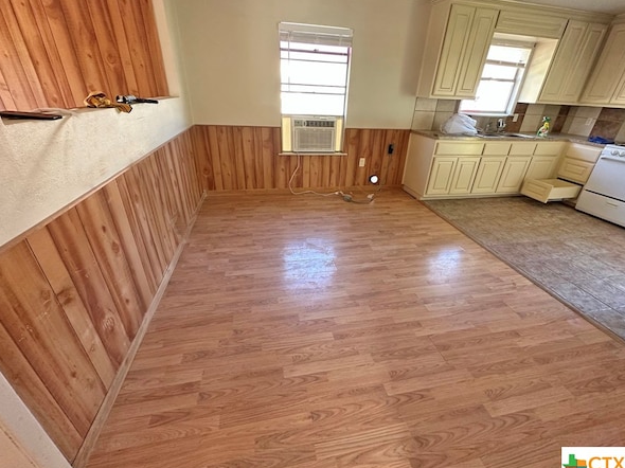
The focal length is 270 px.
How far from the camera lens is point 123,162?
1.50 meters

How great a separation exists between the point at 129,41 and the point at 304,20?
177 cm

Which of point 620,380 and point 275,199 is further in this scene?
point 275,199

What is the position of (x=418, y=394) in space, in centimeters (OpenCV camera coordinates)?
(52, 77, 131)

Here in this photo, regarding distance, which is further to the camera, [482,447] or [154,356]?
[154,356]

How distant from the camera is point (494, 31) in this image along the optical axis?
2.89 metres

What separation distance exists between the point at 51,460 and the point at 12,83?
211 cm

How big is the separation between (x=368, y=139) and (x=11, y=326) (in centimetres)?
359

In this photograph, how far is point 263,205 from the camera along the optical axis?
130 inches

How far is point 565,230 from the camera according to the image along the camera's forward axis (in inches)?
113

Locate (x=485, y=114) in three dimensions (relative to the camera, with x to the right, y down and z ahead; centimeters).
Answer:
(243, -167, 364)

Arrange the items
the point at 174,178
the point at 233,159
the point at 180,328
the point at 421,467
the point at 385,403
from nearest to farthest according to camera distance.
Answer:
the point at 421,467
the point at 385,403
the point at 180,328
the point at 174,178
the point at 233,159

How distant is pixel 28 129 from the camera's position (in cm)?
87

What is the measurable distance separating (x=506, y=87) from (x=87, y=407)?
16.9ft

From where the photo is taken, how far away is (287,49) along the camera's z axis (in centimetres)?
299

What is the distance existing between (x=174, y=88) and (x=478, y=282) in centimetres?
315

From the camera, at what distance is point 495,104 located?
12.1 feet

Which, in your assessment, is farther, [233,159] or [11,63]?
[233,159]

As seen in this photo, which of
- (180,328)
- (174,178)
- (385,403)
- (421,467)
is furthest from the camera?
(174,178)

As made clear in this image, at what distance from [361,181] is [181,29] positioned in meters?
2.69

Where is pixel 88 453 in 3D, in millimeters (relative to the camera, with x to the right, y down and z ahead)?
(-855, 839, 1097)

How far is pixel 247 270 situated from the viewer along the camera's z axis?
7.08 ft

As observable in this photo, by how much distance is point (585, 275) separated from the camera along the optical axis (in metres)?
2.12
